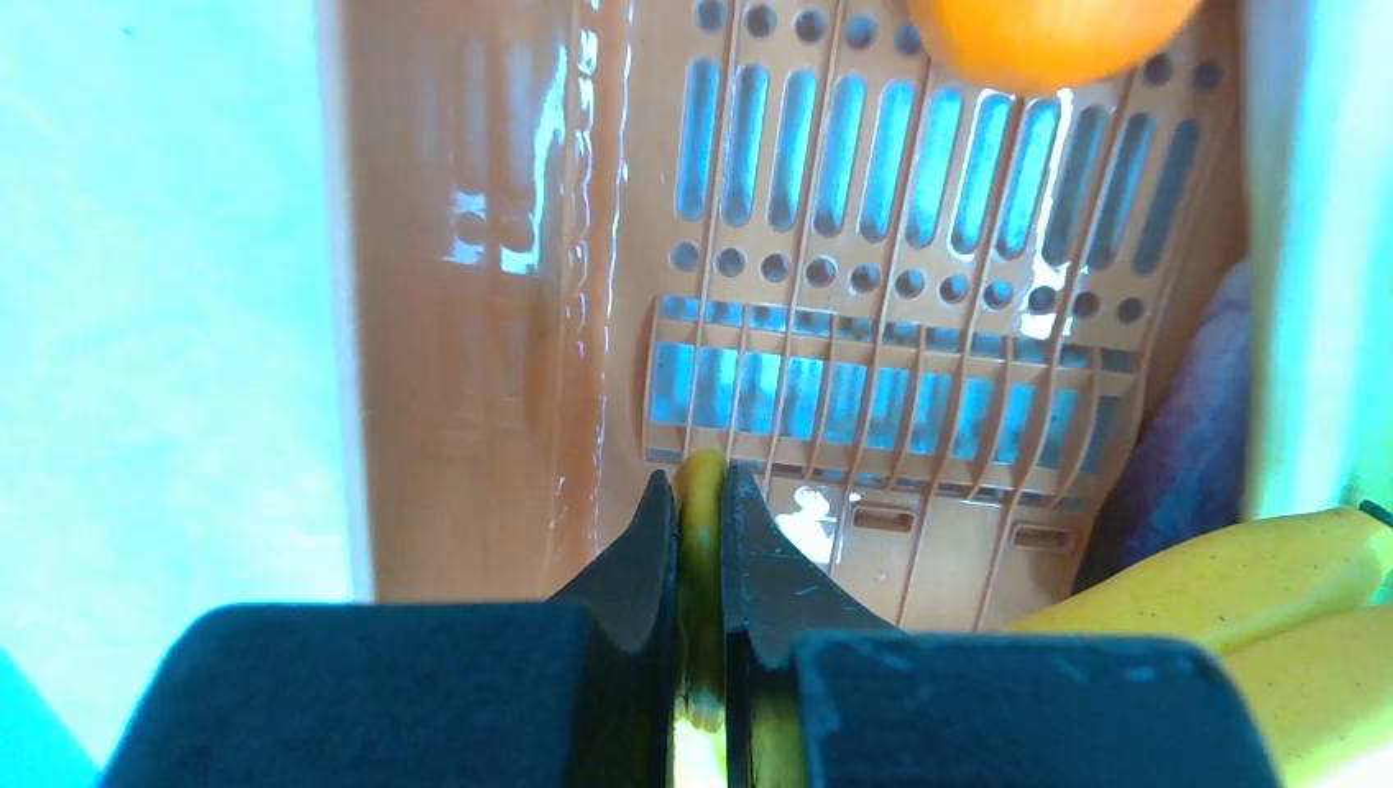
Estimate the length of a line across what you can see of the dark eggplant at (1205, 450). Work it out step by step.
Real span ≈ 3.3 cm
Edge pixels: (1151, 422), (1244, 470)
Span in pixels = √((1244 − 1151)² + (470 − 422)²) = 105 px
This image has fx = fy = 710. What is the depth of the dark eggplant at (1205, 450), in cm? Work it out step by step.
Depth = focal length × real span / span in pixels = 710 × 3.3 / 105 = 22.3 cm
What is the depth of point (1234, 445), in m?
0.226
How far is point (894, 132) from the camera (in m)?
0.231
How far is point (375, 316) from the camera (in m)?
0.280
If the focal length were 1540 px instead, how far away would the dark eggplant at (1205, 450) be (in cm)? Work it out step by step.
Depth = focal length × real span / span in pixels = 1540 × 3.3 / 105 = 48.4 cm
